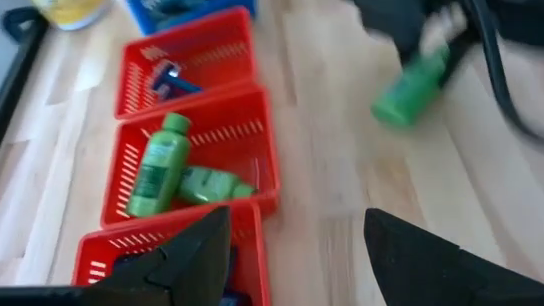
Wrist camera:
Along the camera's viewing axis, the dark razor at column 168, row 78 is 39 cm out.
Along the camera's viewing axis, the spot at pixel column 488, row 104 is 33 cm out.
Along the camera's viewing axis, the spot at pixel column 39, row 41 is 56 cm out.
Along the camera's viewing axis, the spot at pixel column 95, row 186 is 39 cm out.
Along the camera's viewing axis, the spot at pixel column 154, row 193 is 29 cm out.
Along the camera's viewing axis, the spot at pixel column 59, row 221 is 37 cm out.
